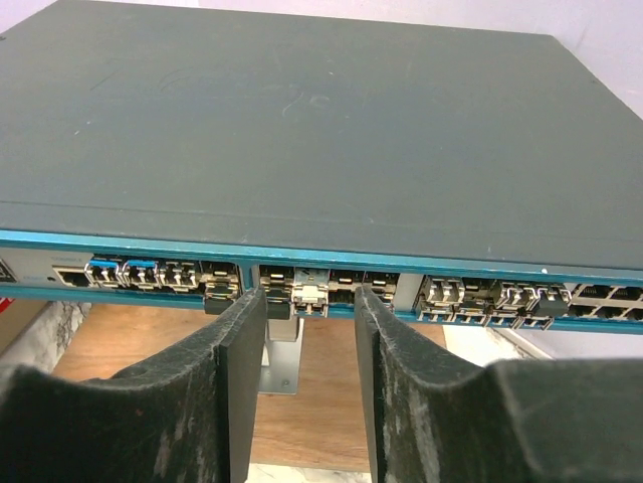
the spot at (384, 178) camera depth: 18.7 cm
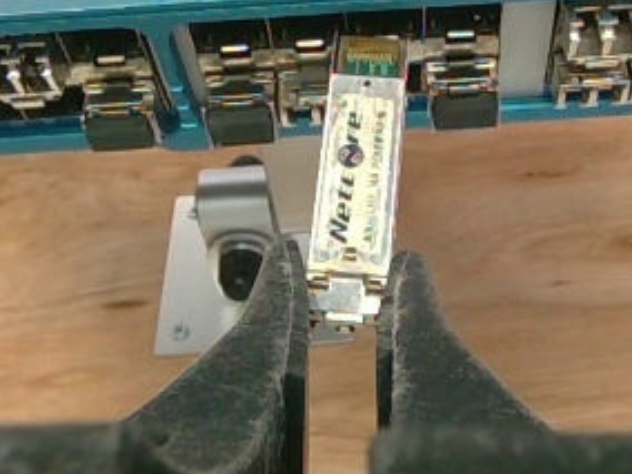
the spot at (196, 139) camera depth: 17.6 cm
